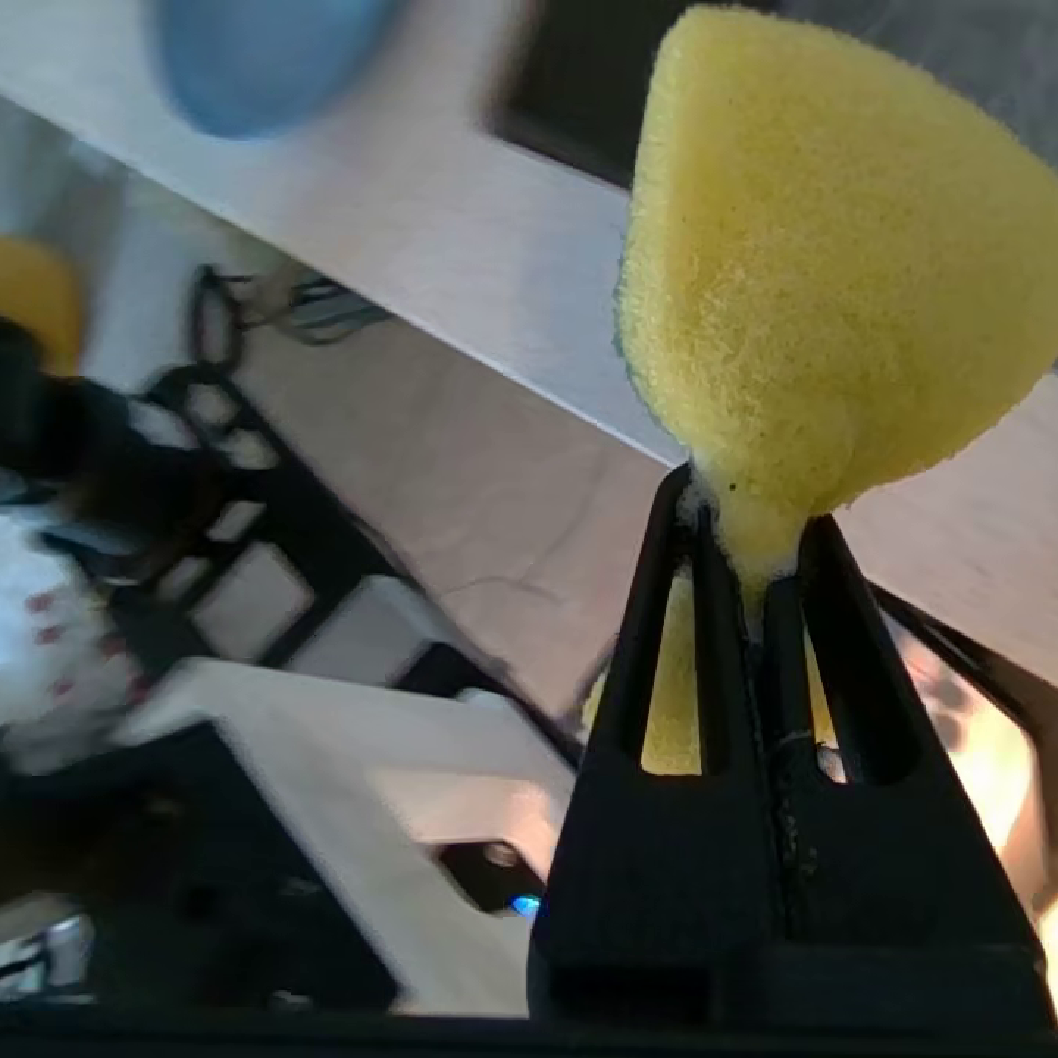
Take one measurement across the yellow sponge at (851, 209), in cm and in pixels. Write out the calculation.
Actual size ≈ 5.2 cm
Endpoints: (634, 384), (977, 108)
Size in pixels = √((977 − 634)² + (384 − 108)²) = 440 px
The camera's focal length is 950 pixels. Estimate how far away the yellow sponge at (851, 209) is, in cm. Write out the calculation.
Depth = focal length × actual size / size in pixels = 950 × 5.2 / 440 = 11.2 cm
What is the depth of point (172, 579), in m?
0.572
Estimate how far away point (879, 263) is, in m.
0.104
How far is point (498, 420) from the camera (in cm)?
162.0
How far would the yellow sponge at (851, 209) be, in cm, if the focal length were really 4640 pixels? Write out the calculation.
Depth = focal length × actual size / size in pixels = 4640 × 5.2 / 440 = 54.8 cm
